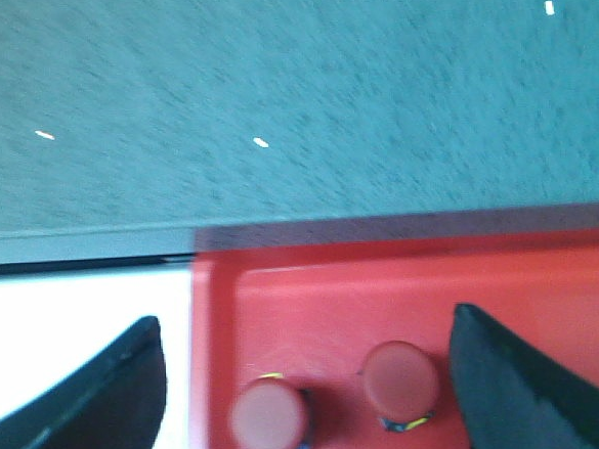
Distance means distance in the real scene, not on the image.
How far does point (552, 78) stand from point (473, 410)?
237 millimetres

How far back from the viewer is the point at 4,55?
0.328m

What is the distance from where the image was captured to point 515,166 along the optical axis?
0.864ft

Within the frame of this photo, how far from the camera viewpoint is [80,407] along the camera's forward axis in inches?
3.09

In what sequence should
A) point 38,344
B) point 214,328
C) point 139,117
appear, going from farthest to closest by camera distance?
1. point 38,344
2. point 214,328
3. point 139,117

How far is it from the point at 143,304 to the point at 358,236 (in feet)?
0.545

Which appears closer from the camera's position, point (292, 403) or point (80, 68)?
point (292, 403)

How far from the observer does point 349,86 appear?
0.962 ft

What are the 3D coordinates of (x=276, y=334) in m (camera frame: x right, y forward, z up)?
(-0.015, 0.338, -0.073)

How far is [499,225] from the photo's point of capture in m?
0.279

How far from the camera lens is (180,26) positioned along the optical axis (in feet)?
1.061

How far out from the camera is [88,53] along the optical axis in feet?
1.056

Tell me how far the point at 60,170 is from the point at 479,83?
0.243 meters

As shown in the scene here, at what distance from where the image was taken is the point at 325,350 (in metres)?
0.331

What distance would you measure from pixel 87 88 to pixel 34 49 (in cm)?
5.3

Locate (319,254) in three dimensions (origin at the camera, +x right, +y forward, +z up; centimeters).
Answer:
(1.4, 33.3, -2.0)

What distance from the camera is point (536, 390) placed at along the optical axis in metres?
0.079

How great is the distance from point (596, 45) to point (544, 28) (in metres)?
0.030

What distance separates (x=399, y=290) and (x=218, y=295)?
0.396 ft

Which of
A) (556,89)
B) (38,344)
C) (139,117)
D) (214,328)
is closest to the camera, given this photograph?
(556,89)

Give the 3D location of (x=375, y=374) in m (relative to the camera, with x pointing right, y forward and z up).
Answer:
(0.037, 0.250, -0.074)

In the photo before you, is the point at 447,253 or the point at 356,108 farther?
the point at 447,253

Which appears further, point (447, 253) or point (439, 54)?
point (447, 253)
